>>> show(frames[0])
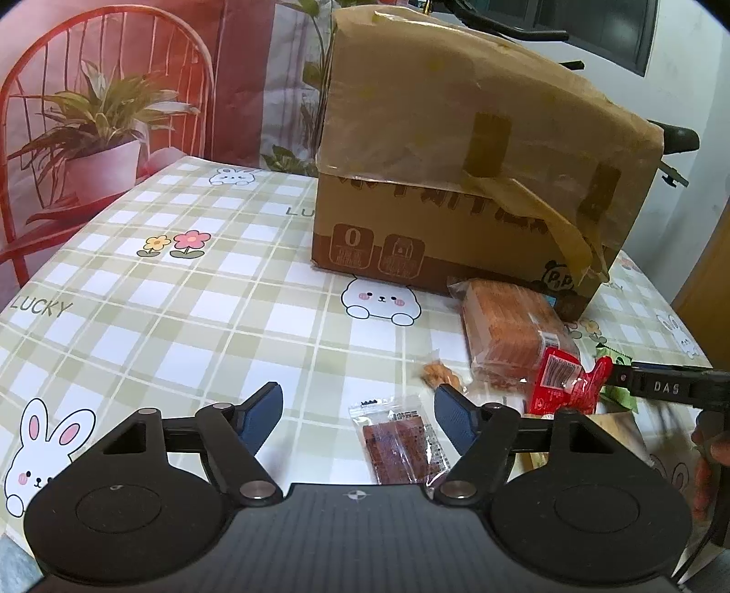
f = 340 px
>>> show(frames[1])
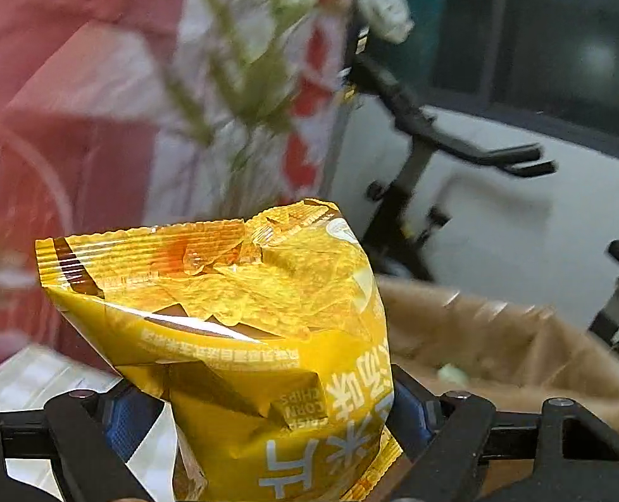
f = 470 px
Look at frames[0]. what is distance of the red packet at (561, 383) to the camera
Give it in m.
0.215 m
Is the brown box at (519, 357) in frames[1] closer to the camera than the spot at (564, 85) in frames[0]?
no
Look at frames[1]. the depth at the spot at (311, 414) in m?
0.102 m
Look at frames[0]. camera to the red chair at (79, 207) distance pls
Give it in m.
0.411 m
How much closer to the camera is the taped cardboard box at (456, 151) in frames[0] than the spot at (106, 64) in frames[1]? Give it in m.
0.290 m
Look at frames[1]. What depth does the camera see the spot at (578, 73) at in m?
1.173 m
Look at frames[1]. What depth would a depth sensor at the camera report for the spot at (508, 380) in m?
0.451 m
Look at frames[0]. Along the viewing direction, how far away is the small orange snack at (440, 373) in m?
0.229 m
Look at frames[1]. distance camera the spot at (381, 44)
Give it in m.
1.488 m
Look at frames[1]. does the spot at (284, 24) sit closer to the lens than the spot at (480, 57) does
yes
